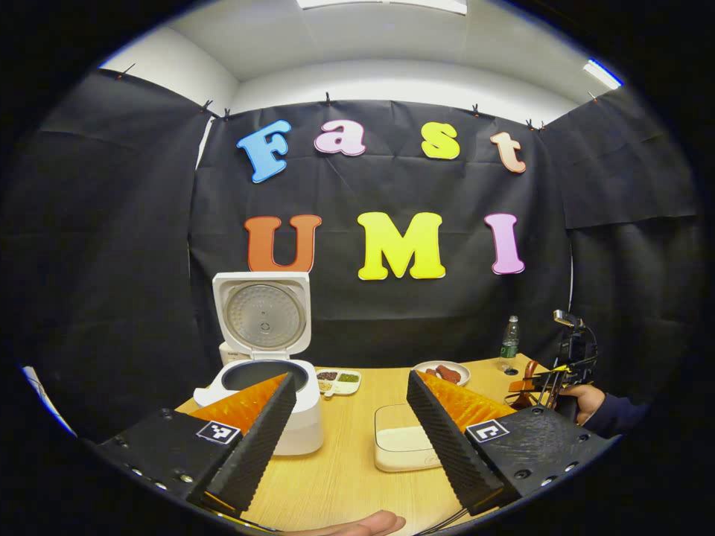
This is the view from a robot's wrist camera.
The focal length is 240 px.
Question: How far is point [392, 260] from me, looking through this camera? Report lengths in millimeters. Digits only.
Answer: 967

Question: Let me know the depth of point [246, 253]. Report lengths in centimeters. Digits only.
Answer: 93.9

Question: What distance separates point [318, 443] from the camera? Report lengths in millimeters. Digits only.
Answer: 327

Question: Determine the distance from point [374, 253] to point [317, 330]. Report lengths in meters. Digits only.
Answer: 0.427

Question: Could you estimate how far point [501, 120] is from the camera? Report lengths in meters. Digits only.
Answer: 0.974

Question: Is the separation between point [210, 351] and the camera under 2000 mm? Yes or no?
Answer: yes

